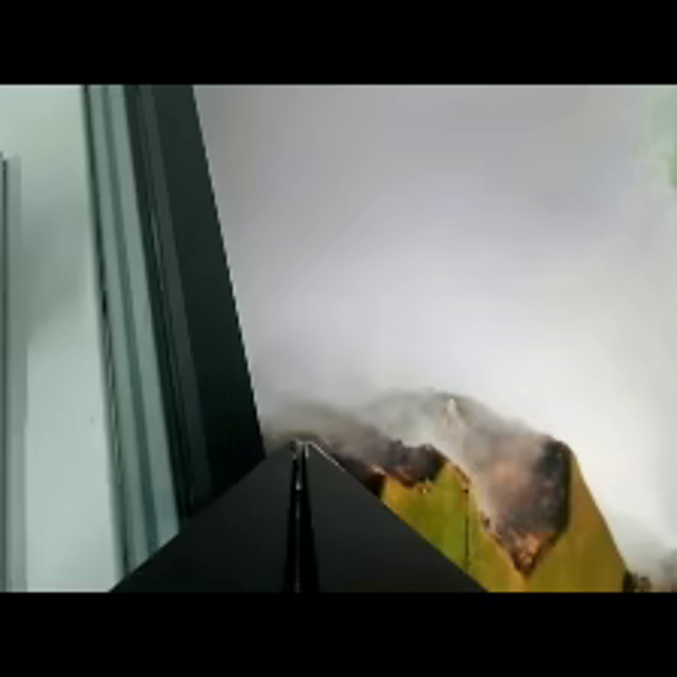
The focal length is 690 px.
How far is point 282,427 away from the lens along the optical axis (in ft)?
1.600

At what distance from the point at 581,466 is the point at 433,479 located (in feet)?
0.302

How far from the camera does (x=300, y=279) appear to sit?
54.7cm

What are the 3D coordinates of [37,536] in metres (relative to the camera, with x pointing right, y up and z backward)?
(-0.178, -0.113, -0.483)

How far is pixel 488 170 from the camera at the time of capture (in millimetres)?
566

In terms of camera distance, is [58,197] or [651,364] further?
[58,197]

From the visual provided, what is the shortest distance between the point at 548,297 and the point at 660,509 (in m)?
0.164

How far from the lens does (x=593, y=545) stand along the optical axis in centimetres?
41.3

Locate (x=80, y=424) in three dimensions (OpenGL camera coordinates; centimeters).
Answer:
(-16.1, -3.8, -52.2)

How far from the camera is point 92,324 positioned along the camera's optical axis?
22.31 inches

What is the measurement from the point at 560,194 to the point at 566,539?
277 millimetres

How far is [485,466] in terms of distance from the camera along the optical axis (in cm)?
44.9

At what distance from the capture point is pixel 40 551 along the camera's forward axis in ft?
1.565

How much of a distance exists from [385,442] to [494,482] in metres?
0.074

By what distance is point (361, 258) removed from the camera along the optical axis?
1.796 feet

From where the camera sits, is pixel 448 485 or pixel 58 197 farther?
pixel 58 197

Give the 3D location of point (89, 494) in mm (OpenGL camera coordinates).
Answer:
(-145, -85, -492)

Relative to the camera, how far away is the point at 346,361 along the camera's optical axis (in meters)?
0.503

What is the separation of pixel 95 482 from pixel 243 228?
0.793 feet

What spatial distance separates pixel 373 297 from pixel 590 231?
0.171m
